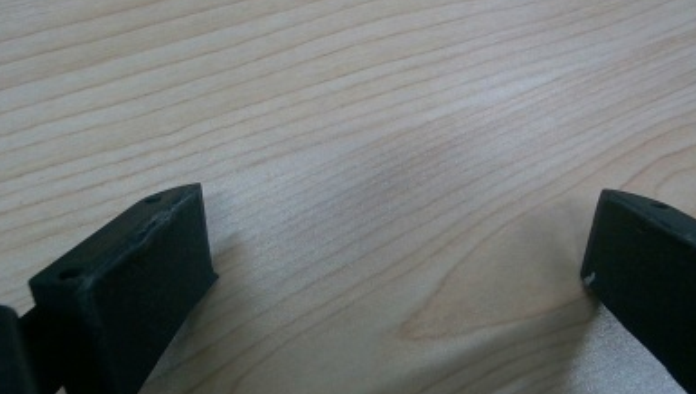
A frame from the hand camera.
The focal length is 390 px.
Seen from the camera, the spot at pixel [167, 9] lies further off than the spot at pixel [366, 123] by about 0.02 metres.
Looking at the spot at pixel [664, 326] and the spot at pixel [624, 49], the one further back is the spot at pixel [624, 49].
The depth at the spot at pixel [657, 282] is 0.07 metres.
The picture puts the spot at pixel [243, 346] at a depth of 0.09 metres.
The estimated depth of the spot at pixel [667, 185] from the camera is 0.10 metres.
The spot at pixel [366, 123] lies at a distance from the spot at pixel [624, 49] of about 0.09 metres.
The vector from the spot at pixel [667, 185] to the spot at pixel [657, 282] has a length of 0.05 metres.
